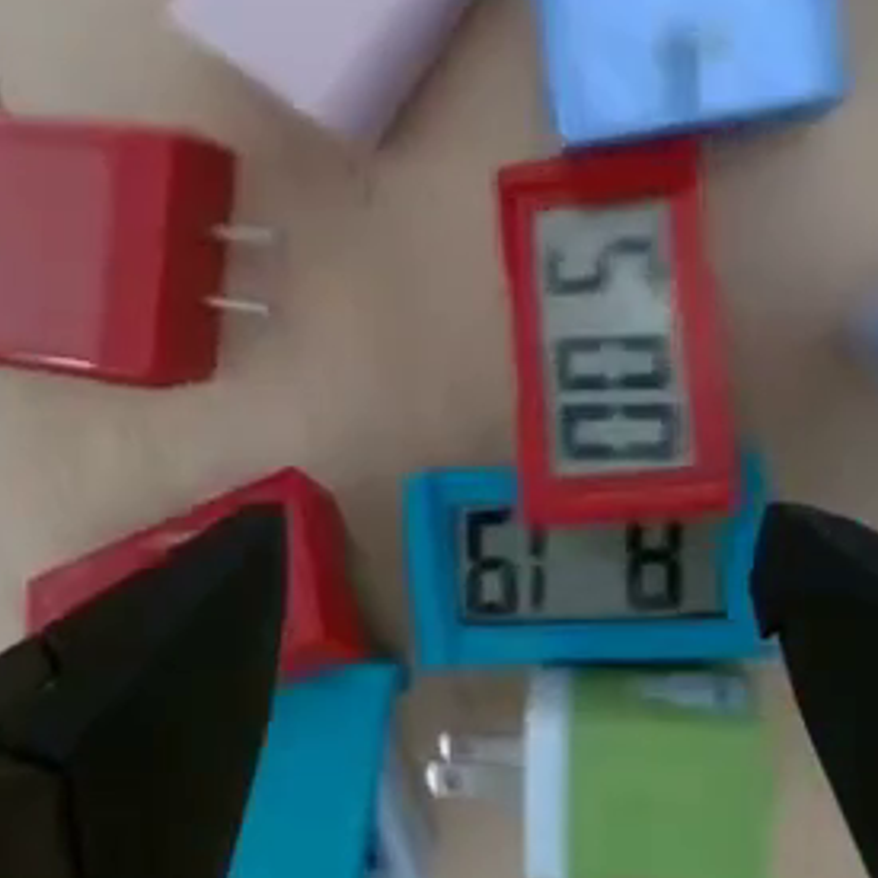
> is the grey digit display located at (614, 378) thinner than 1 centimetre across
No.
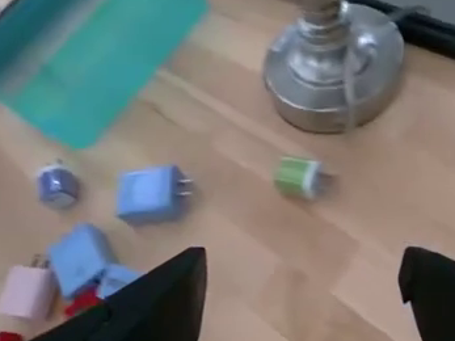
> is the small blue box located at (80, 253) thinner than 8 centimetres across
Yes.
